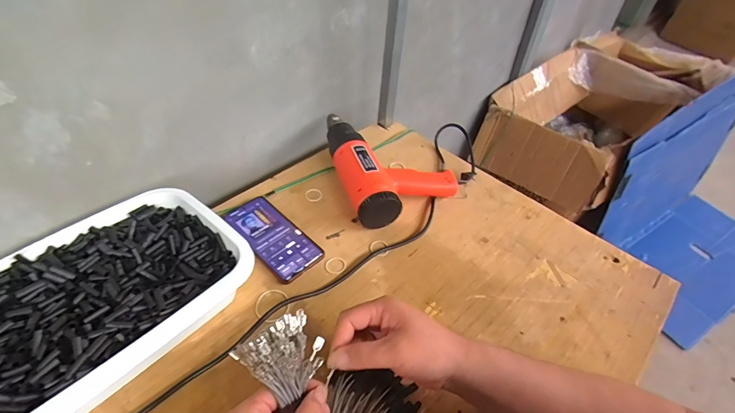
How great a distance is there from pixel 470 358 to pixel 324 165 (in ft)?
1.480

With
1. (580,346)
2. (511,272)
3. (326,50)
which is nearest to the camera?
(580,346)

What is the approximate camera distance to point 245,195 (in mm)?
647

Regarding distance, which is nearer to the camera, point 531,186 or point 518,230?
point 518,230

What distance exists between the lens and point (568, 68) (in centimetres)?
178.1

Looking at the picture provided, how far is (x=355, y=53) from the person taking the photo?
2.601 feet

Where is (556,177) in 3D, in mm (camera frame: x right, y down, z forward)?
(651, -101, 1305)

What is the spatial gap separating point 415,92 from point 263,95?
0.520 meters

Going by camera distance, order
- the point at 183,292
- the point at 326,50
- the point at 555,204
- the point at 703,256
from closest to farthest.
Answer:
the point at 183,292, the point at 326,50, the point at 555,204, the point at 703,256

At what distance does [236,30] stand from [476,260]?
20.34 inches

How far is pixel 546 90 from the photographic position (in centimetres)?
167.3

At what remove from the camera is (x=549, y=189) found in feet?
4.352

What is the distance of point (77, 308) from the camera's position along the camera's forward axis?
1.335 feet

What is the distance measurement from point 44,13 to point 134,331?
356 millimetres

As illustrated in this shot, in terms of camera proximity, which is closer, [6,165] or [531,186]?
[6,165]

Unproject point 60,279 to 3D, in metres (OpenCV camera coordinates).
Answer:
(-0.349, 0.083, 0.430)

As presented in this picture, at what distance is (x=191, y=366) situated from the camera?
1.476ft

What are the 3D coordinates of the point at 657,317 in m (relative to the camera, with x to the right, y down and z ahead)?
(0.403, 0.155, 0.525)

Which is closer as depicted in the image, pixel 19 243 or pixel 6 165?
pixel 6 165

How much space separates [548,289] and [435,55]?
0.730 metres

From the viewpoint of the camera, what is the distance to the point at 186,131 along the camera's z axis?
0.592m

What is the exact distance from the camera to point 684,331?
4.472 feet

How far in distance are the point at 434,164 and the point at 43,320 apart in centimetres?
62.1
